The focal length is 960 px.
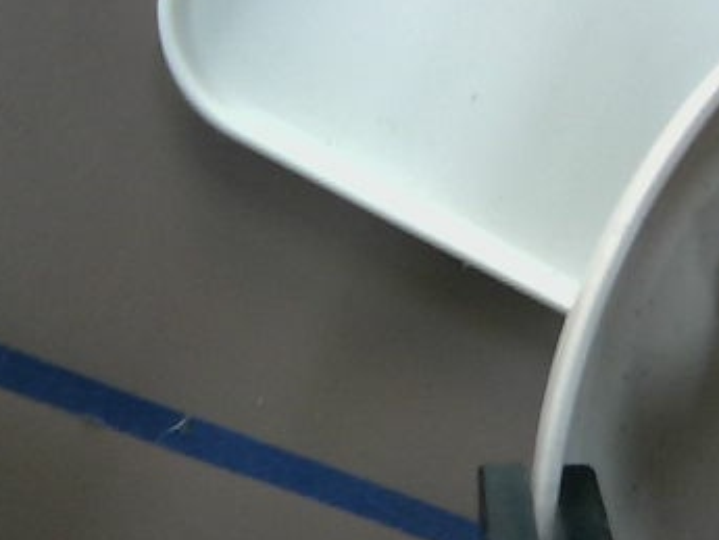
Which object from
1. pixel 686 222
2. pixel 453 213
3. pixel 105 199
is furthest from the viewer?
pixel 453 213

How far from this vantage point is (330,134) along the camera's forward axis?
264 millimetres

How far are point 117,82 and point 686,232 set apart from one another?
0.504 feet

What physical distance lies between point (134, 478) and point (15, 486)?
0.029 metres

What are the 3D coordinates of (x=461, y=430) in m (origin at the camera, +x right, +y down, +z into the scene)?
(0.030, 0.047, 0.287)

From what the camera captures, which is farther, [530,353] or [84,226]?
[530,353]

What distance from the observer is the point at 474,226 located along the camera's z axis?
0.912ft

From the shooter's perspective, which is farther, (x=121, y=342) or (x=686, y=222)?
(x=121, y=342)

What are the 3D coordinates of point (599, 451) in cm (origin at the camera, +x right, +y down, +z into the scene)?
(4.1, 3.1, 16.4)

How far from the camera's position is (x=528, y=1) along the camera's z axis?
10.72 inches

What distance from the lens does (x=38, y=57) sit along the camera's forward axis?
246 millimetres

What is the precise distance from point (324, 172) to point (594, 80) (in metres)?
0.087

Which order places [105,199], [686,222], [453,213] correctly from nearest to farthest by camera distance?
1. [686,222]
2. [105,199]
3. [453,213]

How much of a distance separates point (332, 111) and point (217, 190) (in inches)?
1.47

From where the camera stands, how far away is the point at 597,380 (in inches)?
6.18

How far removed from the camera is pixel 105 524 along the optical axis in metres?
0.267

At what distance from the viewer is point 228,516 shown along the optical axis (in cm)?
27.5

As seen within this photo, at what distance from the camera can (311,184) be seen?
0.266m

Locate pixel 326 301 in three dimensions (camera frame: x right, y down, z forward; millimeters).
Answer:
(-9, 8, 272)

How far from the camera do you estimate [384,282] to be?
27.5 cm

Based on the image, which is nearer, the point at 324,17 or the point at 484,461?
the point at 324,17

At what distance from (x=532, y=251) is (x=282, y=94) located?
0.284 ft

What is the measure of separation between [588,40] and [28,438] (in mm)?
188
